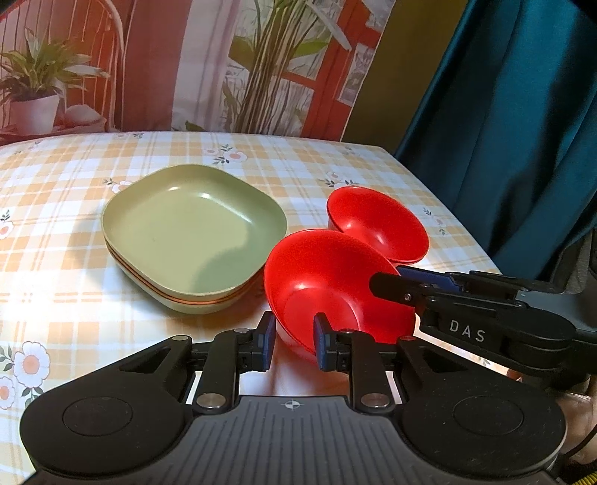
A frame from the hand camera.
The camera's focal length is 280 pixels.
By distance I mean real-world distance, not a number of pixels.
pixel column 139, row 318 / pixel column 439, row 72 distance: 87 centimeters
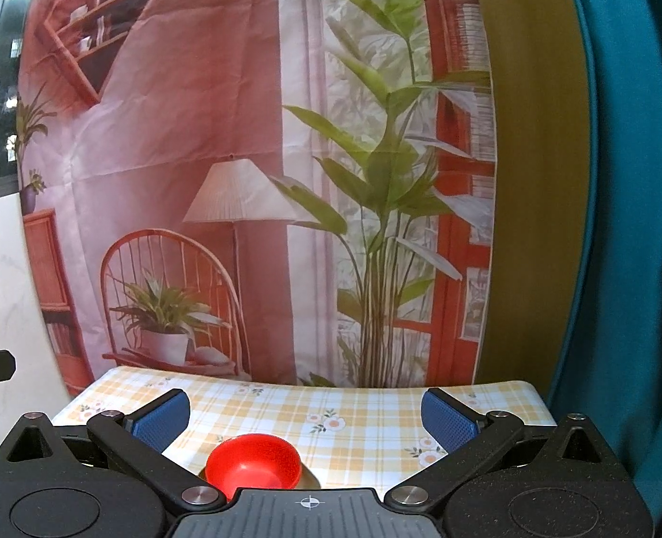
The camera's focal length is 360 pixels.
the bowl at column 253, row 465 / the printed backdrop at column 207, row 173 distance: 56 centimeters
